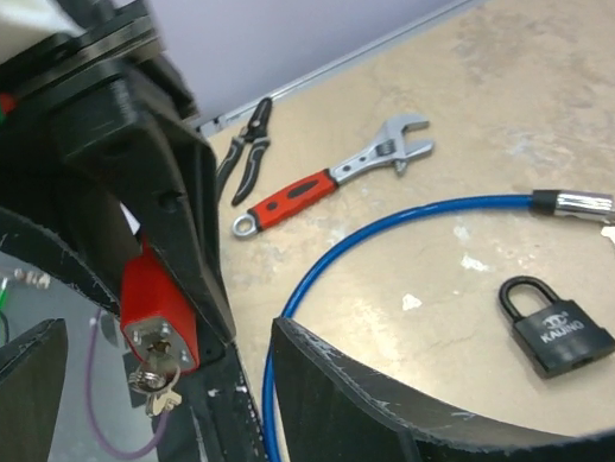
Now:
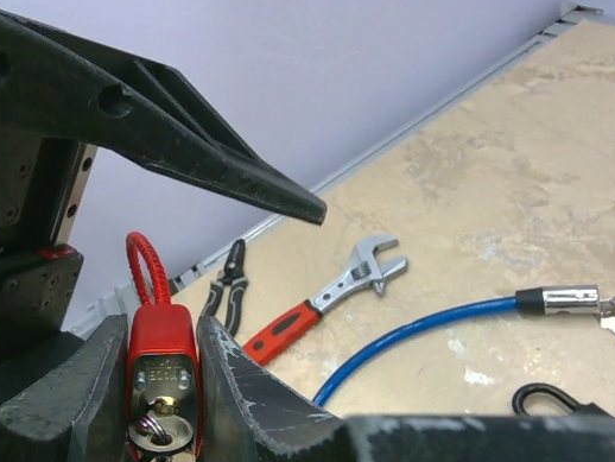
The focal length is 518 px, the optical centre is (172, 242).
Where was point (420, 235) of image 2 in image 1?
[453, 120]
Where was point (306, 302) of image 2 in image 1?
[326, 171]
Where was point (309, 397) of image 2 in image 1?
[313, 260]
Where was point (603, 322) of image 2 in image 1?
[605, 230]
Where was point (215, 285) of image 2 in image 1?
[236, 141]
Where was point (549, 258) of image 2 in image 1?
[574, 162]
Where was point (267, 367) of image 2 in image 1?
[277, 227]
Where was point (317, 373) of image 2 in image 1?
[324, 239]
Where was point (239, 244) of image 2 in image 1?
[266, 101]
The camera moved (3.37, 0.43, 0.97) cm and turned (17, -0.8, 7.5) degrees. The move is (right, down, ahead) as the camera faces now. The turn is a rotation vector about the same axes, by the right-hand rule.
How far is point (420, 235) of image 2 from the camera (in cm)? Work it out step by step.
Same point in image 1: (453, 120)
Lens distortion: small
Without the rotation = (453, 120) rotated by (-17, 0.8, -7.5) degrees = (445, 240)
Parallax in x = 445 - 420 = 25 px
Pixels from centre = 445 - 172 = 273 px
Depth = (focal length * move right - pixels from centre * move ahead) / parallax = (518 * 3.37 - 273 * 0.97) / 25 = (1745.66 - 264.81) / 25 = 1480.85 / 25 = 59.2 cm
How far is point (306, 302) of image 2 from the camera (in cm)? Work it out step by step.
Same point in image 1: (326, 171)
Lens distortion: small
Without the rotation = (326, 171) rotated by (-17, 0.8, -7.5) degrees = (333, 305)
Parallax in x = 333 - 306 = 27 px
Pixels from centre = 333 - 172 = 161 px
Depth = (focal length * move right - pixels from centre * move ahead) / parallax = (518 * 3.37 - 161 * 0.97) / 27 = (1745.66 - 156.17) / 27 = 1589.49 / 27 = 58.9 cm
